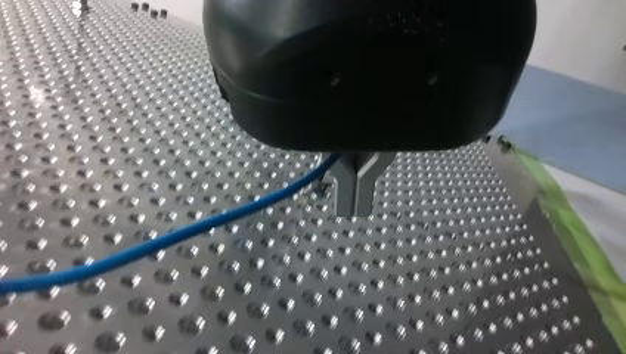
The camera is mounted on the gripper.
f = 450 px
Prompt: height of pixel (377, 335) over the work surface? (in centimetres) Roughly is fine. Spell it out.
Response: zero centimetres

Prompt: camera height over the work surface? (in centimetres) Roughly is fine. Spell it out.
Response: thirteen centimetres

